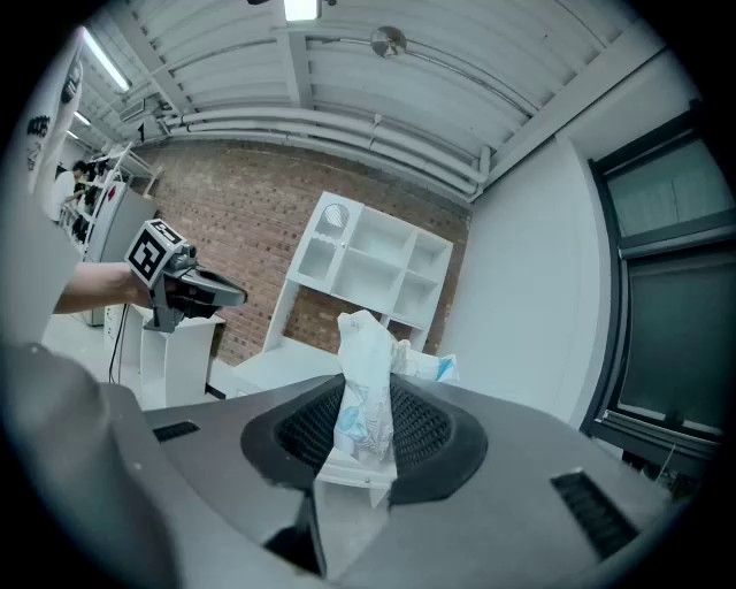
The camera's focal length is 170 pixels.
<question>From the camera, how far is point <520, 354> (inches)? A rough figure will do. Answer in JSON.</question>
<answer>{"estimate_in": 28}</answer>
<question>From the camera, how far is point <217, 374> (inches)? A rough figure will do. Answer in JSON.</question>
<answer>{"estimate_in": 49}</answer>
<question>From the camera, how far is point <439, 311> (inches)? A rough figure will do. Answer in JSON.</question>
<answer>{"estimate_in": 60}</answer>
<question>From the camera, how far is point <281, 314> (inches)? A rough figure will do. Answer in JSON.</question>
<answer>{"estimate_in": 46}</answer>
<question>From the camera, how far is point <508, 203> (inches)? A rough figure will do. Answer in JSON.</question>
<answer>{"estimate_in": 42}</answer>
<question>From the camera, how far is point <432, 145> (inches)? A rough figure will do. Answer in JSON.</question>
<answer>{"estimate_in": 52}</answer>
